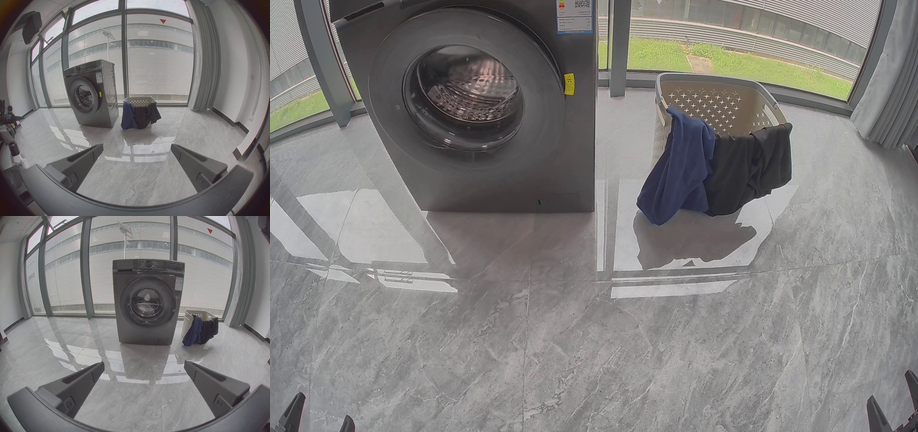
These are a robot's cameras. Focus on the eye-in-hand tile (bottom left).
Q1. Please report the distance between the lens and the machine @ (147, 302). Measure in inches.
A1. ~28 inches

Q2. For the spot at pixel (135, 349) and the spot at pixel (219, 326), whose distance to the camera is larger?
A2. the spot at pixel (219, 326)

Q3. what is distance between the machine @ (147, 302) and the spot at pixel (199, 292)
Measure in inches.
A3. ~51 inches

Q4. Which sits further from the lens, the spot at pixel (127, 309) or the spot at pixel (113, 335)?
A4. the spot at pixel (113, 335)

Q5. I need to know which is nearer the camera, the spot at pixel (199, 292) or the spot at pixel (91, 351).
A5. the spot at pixel (91, 351)

